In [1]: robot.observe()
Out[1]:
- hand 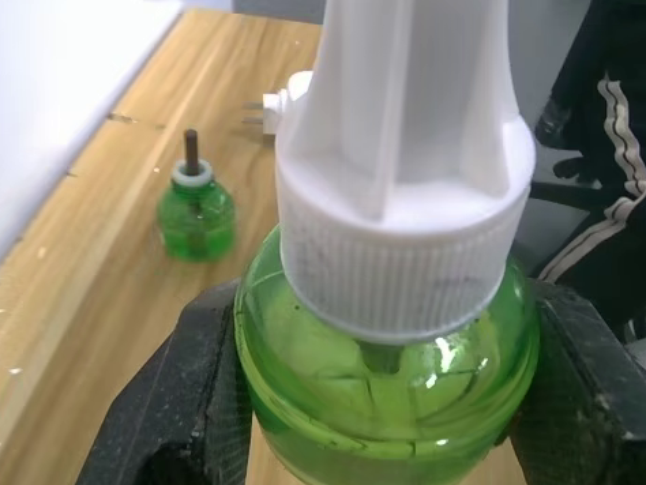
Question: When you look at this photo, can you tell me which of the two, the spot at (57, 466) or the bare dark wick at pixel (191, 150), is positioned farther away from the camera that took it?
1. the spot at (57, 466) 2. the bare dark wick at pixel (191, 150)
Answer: 2

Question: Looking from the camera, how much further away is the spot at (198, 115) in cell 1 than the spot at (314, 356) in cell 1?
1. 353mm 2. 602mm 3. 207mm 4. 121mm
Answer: 1

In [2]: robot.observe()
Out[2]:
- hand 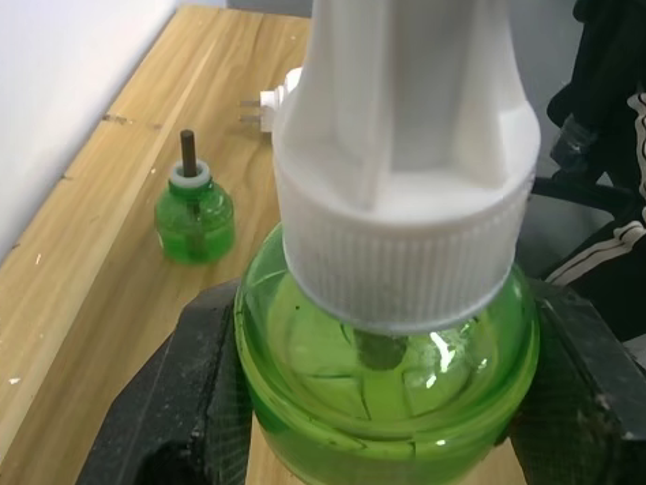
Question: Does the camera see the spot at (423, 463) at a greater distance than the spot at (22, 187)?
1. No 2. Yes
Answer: 1

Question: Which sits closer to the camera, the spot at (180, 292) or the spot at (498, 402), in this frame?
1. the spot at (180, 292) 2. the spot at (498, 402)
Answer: 2

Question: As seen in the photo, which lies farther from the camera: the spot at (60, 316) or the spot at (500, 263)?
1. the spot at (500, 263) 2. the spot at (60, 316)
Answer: 2

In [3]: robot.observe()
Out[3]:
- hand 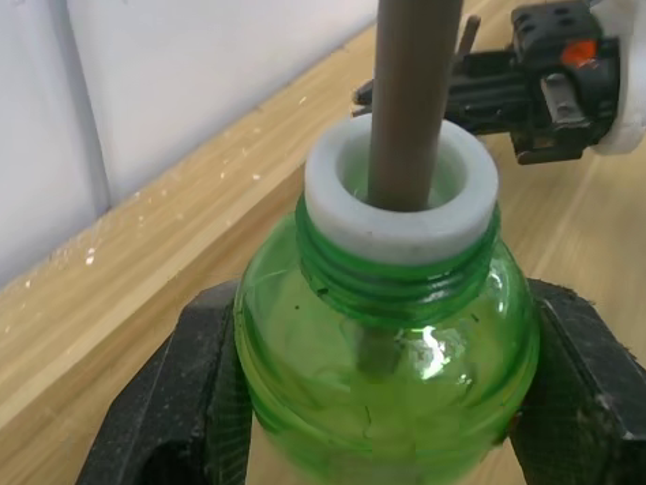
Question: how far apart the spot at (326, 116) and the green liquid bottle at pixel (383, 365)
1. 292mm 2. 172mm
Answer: 1

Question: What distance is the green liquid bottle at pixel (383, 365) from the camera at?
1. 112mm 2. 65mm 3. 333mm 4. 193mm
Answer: 2

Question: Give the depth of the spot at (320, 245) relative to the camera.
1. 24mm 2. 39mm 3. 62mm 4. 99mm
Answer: 3

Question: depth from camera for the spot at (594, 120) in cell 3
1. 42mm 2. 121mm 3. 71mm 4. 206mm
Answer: 4

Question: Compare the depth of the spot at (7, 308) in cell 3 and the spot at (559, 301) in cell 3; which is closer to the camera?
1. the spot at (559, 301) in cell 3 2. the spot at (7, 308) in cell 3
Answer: 1

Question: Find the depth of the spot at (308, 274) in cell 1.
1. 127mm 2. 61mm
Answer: 2

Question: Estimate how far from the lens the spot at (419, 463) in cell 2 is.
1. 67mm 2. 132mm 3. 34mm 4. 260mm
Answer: 1

